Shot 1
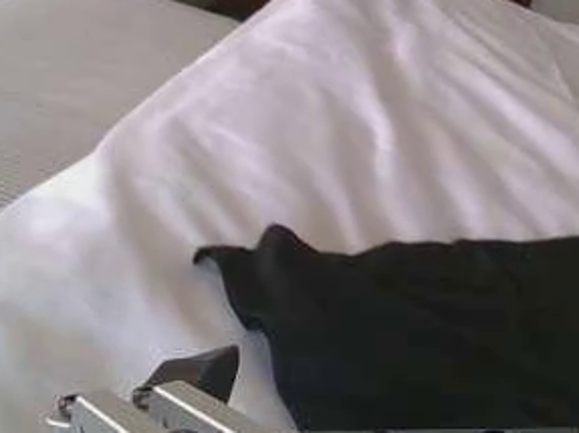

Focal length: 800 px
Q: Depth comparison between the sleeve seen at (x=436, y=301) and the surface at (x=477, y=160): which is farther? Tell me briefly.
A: The surface at (x=477, y=160), by depth.
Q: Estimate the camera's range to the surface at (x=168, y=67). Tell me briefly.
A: Roughly 119.0 cm from the viewpoint.
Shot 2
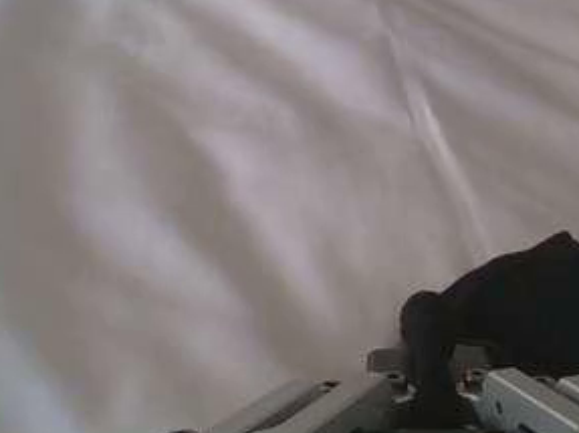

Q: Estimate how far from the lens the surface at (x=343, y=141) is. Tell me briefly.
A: Maybe 35.3 cm.
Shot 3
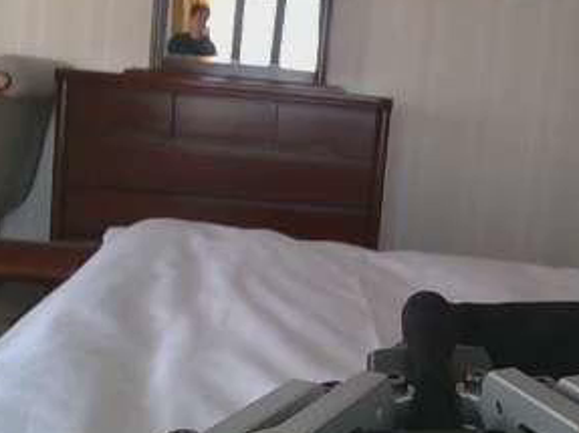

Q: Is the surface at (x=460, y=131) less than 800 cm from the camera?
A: Yes.
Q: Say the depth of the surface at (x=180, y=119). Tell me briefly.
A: 283.8 cm.
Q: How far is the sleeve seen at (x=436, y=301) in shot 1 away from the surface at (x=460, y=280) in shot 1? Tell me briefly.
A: It comes to 3.4 cm.
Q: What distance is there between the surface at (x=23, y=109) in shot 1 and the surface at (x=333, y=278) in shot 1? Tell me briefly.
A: About 64.3 cm apart.
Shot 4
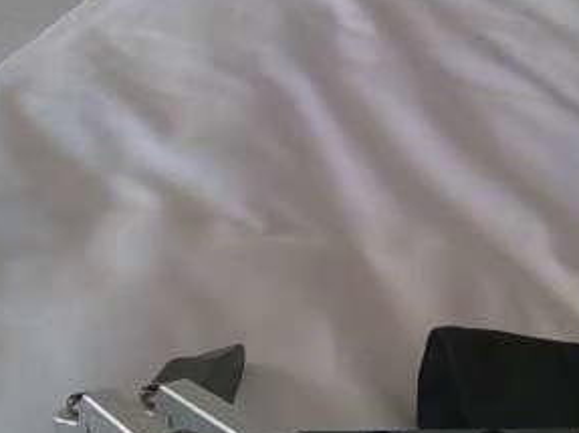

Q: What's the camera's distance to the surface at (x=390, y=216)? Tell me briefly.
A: The depth is 31.7 cm.
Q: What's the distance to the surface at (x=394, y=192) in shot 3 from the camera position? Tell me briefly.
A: About 333.9 cm from the camera.
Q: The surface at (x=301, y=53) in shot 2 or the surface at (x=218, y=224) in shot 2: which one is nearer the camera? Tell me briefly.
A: Pretty sure it's the surface at (x=218, y=224) in shot 2.
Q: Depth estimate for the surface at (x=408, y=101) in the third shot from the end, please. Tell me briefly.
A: About 39.4 cm.
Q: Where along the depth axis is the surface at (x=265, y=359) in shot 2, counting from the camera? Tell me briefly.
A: Close to 22.6 cm.
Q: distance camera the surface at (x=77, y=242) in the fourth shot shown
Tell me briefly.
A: 26.9 cm, roughly.
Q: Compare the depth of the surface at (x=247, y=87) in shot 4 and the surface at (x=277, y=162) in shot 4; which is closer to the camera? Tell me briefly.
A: Going with the surface at (x=277, y=162) in shot 4.
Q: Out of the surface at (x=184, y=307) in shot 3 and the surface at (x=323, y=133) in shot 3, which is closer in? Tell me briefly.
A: It's the surface at (x=184, y=307) in shot 3.
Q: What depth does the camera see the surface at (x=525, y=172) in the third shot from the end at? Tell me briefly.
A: I'd estimate 33.6 cm.
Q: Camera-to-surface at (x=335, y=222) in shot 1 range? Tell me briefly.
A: 49.3 cm from the camera.
